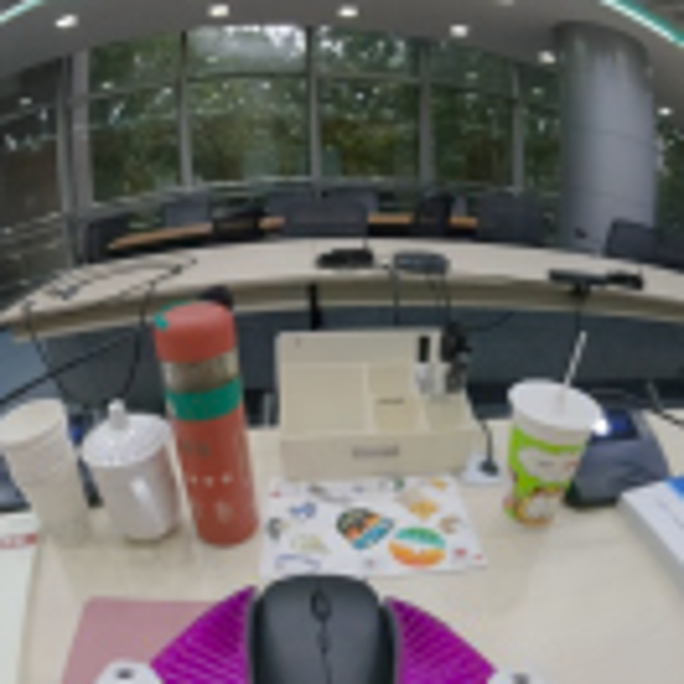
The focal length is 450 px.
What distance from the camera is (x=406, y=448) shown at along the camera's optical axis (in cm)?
48.8

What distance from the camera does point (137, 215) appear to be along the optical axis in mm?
4425

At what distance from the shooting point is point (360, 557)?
384mm

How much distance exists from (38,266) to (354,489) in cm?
509.6

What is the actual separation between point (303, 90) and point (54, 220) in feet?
9.800

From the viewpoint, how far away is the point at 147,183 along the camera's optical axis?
4.374 metres

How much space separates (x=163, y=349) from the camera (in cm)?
33.4

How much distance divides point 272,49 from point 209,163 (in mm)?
1513

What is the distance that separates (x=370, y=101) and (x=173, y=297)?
13.757 ft

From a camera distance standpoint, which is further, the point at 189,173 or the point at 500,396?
the point at 189,173

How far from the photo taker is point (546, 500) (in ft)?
1.267

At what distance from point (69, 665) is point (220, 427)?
0.246 m

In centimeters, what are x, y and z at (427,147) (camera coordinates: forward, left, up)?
(493.9, -100.1, 232.8)

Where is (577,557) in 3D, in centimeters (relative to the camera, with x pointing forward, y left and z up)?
(37.0, -24.0, -20.1)

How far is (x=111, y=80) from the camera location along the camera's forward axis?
3.832 meters

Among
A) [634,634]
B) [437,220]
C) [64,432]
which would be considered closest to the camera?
[634,634]

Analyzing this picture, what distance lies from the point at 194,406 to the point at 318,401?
20.0 centimetres

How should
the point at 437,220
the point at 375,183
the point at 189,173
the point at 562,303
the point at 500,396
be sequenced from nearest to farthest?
the point at 562,303 → the point at 500,396 → the point at 437,220 → the point at 189,173 → the point at 375,183

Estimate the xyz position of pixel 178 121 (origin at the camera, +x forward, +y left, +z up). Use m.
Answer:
(4.213, 1.667, 2.442)

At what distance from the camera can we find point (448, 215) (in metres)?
2.782

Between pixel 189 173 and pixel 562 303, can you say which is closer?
pixel 562 303

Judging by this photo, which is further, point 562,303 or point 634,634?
point 562,303

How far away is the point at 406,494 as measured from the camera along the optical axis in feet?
1.540
